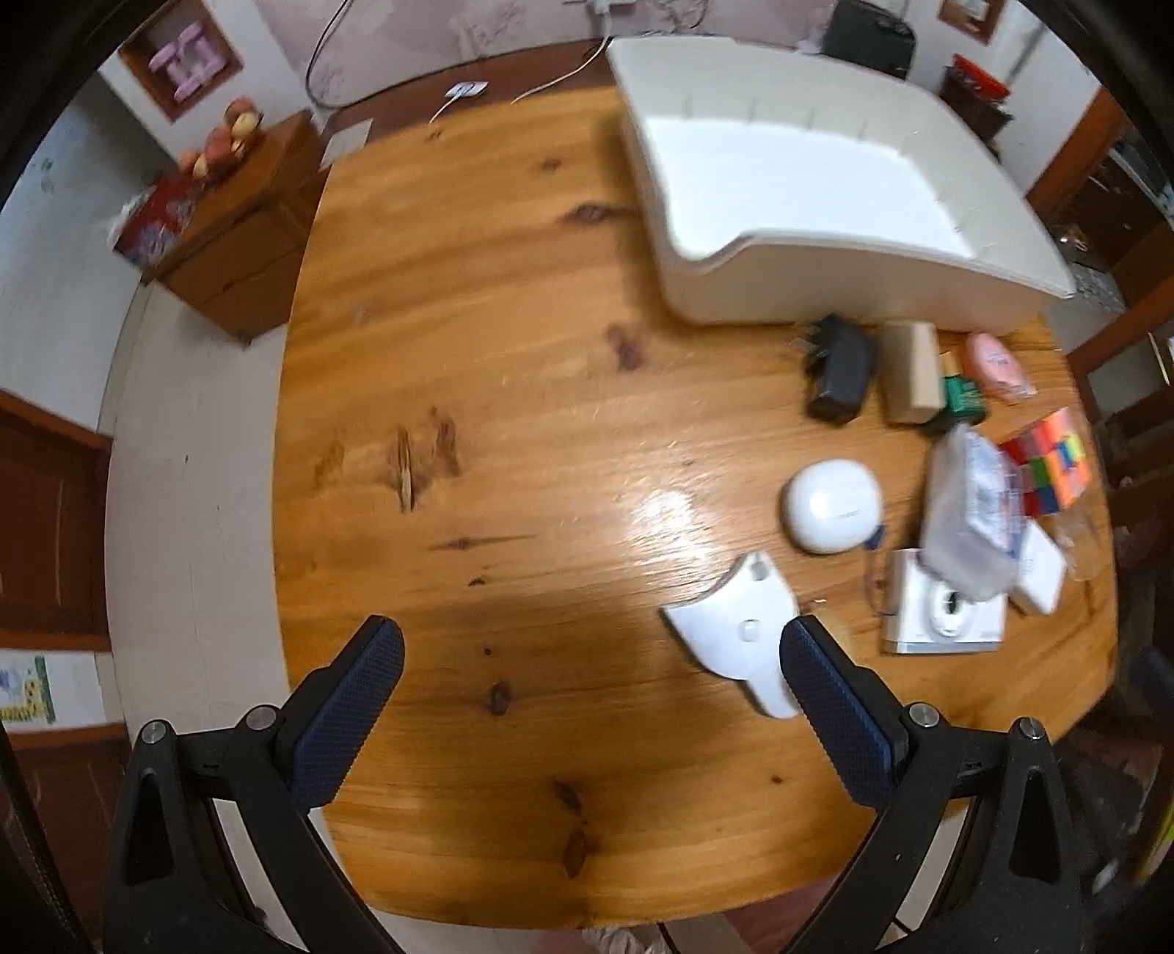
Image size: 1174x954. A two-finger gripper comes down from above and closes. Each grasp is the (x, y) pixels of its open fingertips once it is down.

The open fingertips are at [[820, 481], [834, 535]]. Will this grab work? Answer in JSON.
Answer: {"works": false, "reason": "too_narrow"}

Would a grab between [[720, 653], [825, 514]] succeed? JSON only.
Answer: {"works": false, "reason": "finger_hits_object"}

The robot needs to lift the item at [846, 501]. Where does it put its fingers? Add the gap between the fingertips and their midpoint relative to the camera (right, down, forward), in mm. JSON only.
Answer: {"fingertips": [[805, 446], [847, 571]], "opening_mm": 68, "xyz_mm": [121, 9, 206]}

